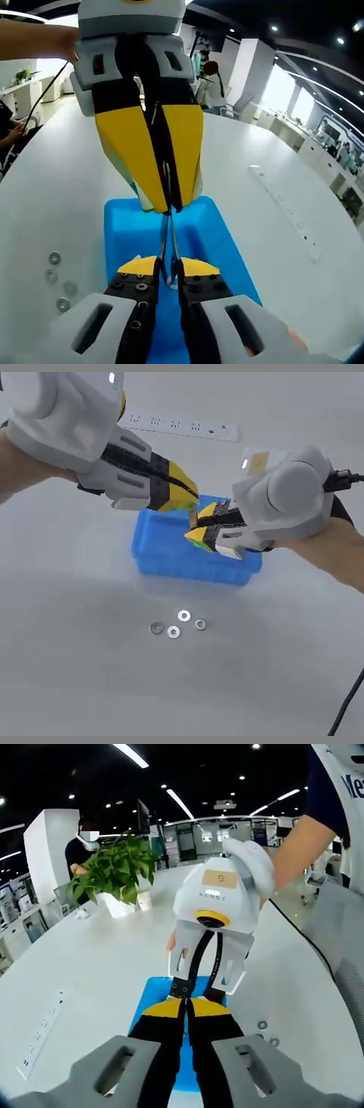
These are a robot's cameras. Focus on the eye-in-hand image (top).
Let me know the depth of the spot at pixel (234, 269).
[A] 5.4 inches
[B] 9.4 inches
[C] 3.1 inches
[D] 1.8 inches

[A]

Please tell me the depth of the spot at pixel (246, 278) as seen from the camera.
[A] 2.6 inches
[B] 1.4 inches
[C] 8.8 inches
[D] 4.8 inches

[D]

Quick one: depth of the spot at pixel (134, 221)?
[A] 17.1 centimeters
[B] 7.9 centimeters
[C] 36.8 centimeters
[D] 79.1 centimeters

[A]

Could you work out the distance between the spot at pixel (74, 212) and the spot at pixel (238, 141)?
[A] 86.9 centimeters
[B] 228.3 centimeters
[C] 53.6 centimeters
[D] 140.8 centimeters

[C]

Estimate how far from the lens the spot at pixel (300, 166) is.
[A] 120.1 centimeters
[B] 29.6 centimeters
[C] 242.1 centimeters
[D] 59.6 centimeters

[D]

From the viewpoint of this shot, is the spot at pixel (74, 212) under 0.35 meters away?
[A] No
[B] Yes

[B]

